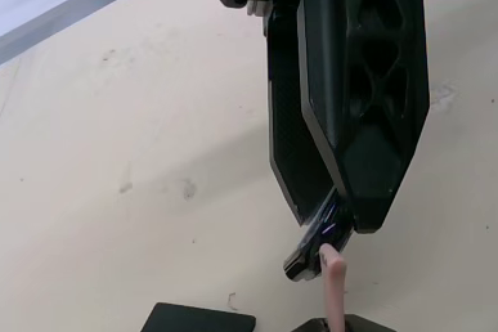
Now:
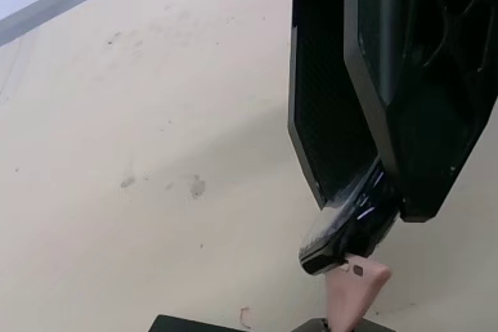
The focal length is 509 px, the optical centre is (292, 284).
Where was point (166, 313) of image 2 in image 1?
[163, 301]
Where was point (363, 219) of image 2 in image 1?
moved
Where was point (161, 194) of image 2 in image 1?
[156, 198]
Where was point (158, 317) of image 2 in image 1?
[157, 304]
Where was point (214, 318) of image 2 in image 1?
[205, 304]
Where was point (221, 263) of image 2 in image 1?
[211, 256]
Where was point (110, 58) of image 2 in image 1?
[105, 74]
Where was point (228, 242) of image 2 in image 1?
[217, 238]
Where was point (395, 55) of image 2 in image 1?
moved
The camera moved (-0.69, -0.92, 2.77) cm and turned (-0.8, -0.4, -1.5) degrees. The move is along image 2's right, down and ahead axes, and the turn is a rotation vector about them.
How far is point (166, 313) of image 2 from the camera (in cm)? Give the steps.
In image 1: (163, 301)
Lens distortion: small
Corrected for the turn = (163, 301) rotated by (0.8, 0.4, 1.5) degrees = (167, 291)
Shift in y = 291 - 313 = -22 px
Pixels from centre = 291 - 284 = 7 px
Depth = (focal length × move down - pixels from centre × move ahead) / shift = (509 × (-0.92) - 7 × 2.77) / (-22) = (-468.28 - 19.39) / (-22) = -487.67 / (-22) = 22.2 cm
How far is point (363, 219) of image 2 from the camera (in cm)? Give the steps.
In image 1: it moved, so can't triangulate
Depth by eye ≈ 9.2 cm
